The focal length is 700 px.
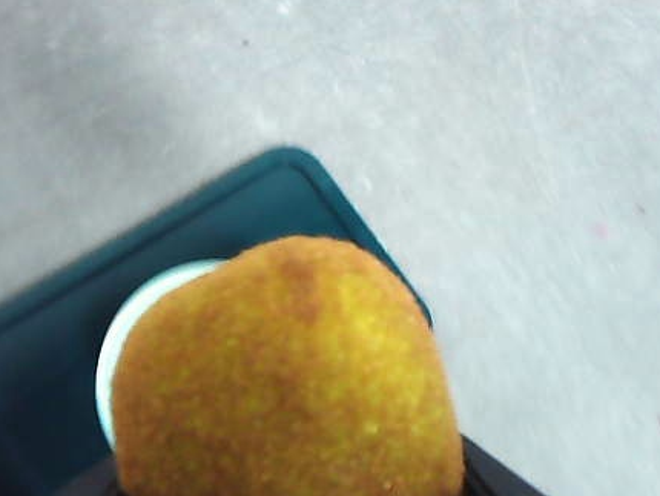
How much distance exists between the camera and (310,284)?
103mm

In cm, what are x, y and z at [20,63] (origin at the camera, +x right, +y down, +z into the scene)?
(-19.6, -11.7, 44.4)

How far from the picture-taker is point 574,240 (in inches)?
19.01

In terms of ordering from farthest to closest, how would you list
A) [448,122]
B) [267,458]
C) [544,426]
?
[448,122] → [544,426] → [267,458]

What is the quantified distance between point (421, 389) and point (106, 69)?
40.9 centimetres

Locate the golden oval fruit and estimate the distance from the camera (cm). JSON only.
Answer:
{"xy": [289, 450], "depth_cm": 9.4}

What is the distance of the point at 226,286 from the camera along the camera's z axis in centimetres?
10.4

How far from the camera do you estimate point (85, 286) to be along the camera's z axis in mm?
404

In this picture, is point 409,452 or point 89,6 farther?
point 89,6

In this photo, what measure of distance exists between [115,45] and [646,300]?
39.1 centimetres

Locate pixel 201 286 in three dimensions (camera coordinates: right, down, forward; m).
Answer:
(-0.020, 0.006, 0.107)

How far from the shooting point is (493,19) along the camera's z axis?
0.525 m

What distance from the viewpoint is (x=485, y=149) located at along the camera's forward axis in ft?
1.611

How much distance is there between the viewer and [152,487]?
9.7 cm

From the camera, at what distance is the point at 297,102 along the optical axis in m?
0.474

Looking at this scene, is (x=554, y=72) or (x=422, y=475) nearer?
(x=422, y=475)

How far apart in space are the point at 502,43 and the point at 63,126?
0.311 m

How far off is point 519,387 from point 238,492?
0.377 metres
